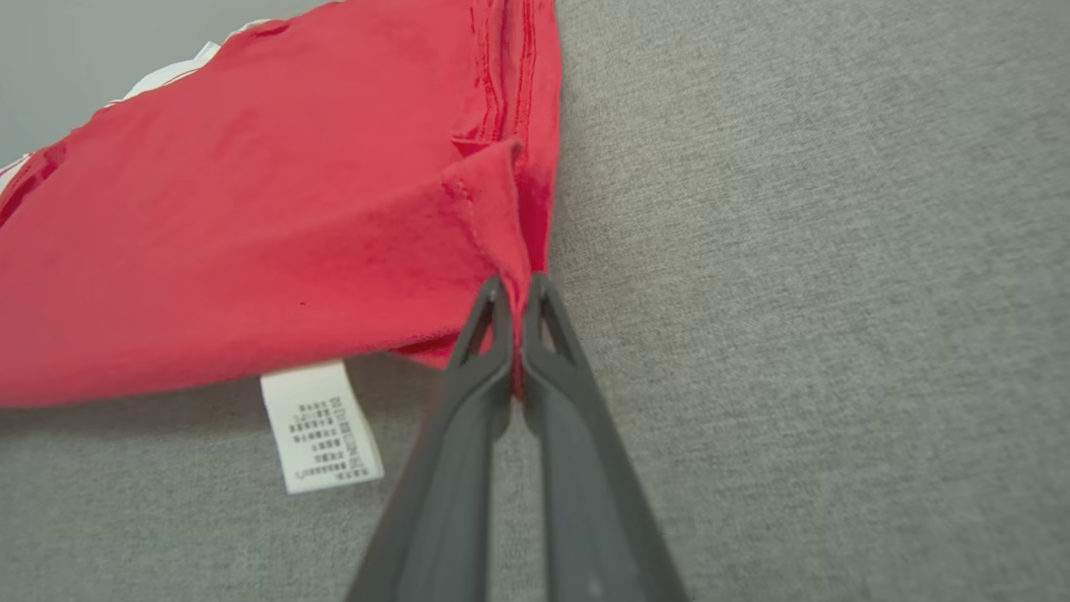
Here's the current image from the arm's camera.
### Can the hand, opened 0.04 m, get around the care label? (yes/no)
Yes

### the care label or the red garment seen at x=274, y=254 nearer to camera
The care label

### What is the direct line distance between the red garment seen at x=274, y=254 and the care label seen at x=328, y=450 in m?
0.075 m

